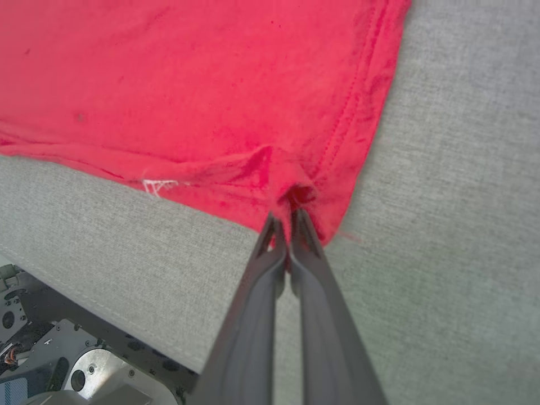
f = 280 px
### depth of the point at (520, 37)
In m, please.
0.118

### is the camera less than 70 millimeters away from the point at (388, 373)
No.

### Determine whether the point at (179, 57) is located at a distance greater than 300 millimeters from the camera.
No.

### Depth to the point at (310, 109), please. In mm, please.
130

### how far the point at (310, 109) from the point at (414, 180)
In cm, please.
5.8

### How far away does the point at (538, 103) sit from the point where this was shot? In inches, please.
4.4

